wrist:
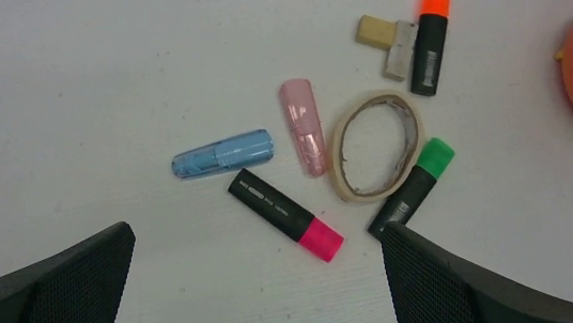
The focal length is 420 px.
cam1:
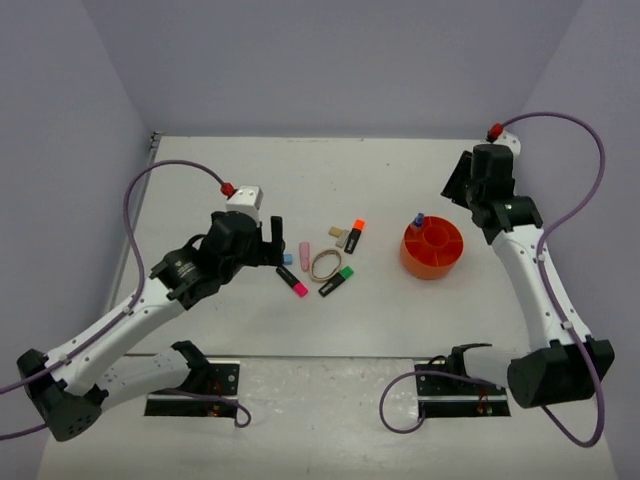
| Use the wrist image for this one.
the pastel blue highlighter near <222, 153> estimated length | 8.6 centimeters |
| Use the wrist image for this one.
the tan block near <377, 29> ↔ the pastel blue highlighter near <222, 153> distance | 18.0 centimeters |
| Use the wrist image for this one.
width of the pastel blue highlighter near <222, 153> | 2.5 centimeters |
